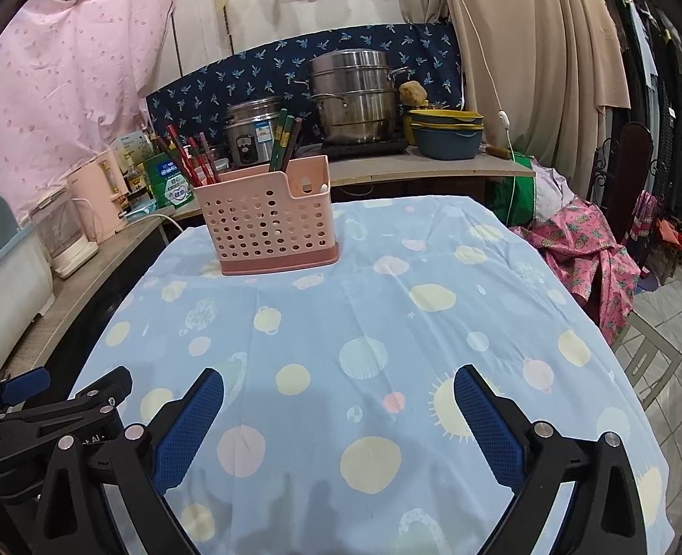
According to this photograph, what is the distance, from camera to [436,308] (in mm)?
298

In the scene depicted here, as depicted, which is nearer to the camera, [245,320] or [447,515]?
[447,515]

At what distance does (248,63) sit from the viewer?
0.919 metres

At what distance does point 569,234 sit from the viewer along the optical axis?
0.679 metres

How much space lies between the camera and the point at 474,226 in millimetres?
452

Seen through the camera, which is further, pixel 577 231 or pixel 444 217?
pixel 577 231

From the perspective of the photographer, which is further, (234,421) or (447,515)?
(234,421)

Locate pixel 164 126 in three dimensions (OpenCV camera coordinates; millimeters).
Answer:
(-850, -746, 1053)

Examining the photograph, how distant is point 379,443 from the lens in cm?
19.2

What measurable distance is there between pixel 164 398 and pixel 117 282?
1.770 feet

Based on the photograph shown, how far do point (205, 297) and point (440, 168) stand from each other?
2.101 feet

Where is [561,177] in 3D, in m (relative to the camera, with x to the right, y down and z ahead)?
(0.855, -0.398, 0.815)

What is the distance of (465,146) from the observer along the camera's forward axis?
28.14 inches

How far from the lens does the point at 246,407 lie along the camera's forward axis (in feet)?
0.757

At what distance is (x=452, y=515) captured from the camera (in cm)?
13.4

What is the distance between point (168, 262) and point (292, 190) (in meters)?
0.286

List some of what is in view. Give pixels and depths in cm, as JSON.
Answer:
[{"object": "caddy", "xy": [271, 219], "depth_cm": 36.7}]

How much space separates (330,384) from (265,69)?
1.238 meters
